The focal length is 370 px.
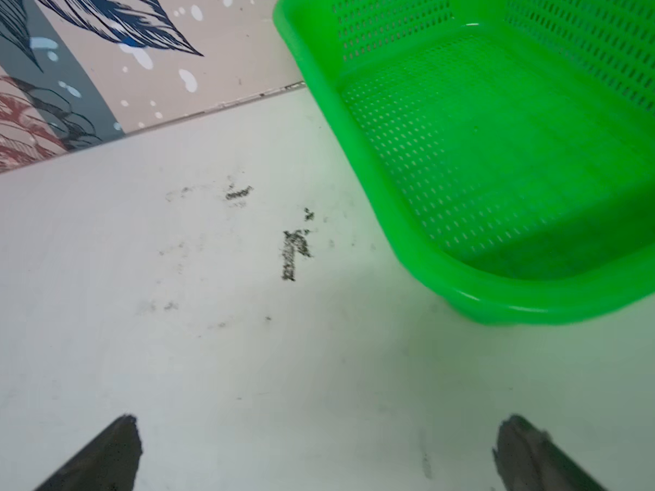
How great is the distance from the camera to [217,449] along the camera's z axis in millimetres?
225

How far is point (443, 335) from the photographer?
0.780 ft

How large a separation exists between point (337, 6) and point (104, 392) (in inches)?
14.79

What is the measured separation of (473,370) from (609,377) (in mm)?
70

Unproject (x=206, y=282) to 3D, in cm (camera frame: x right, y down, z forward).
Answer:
(-9.9, 2.8, 29.8)

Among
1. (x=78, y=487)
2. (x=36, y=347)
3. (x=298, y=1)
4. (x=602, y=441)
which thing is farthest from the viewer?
(x=298, y=1)

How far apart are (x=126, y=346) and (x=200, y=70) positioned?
0.323m

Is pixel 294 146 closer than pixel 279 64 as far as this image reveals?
Yes

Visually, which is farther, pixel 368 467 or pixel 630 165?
pixel 630 165

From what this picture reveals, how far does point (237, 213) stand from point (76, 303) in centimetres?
15.3

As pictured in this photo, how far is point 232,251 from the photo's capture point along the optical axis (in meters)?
0.311

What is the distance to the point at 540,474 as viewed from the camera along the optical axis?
0.081 m

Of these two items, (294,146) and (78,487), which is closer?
(78,487)

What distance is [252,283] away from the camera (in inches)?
11.36

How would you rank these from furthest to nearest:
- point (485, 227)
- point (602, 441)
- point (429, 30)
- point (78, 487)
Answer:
point (429, 30), point (485, 227), point (602, 441), point (78, 487)

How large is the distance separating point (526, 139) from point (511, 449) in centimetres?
27.6

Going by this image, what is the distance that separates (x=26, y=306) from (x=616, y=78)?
20.91 inches

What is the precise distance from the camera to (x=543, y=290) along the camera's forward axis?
14.3 cm

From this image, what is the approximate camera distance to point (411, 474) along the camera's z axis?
20.1 centimetres

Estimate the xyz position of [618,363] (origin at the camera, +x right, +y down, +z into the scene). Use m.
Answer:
(0.162, 0.061, 0.212)

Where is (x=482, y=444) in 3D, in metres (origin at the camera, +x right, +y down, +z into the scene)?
(0.083, 0.099, 0.203)

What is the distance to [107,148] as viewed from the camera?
438mm

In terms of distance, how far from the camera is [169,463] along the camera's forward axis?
0.227 m
